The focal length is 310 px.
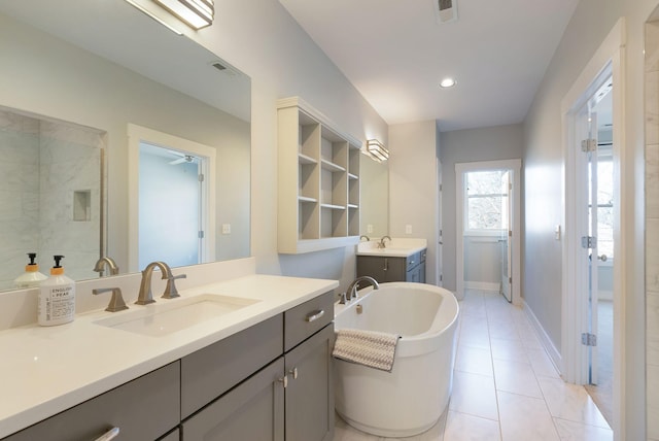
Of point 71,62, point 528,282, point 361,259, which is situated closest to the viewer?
point 71,62

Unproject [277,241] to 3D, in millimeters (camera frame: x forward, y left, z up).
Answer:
(1986, 328, -133)

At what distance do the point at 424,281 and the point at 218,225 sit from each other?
338cm

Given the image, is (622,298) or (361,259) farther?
(361,259)

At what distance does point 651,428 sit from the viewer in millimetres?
1238

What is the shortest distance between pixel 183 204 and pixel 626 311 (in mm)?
2032

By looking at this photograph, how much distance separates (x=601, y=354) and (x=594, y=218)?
1.40 metres

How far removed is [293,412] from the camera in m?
1.21

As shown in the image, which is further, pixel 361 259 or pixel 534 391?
pixel 361 259

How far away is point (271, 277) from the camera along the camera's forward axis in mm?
1681

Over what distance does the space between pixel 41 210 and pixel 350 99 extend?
9.07ft

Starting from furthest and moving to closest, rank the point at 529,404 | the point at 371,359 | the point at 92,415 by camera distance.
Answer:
1. the point at 529,404
2. the point at 371,359
3. the point at 92,415

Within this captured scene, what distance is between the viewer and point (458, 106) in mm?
3840

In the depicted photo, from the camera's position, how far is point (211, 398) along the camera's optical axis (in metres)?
0.84

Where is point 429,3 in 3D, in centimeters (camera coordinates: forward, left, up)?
(203, -65, 140)

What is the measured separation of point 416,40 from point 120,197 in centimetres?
233

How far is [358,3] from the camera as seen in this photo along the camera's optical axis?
6.66 feet

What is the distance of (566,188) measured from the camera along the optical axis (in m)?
2.28

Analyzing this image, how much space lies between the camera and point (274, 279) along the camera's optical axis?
162cm

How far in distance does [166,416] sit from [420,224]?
158 inches

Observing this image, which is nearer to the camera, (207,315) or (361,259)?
(207,315)

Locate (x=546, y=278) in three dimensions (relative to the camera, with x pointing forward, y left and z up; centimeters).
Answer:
(298, -206, -55)

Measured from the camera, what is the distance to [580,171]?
2.23 metres
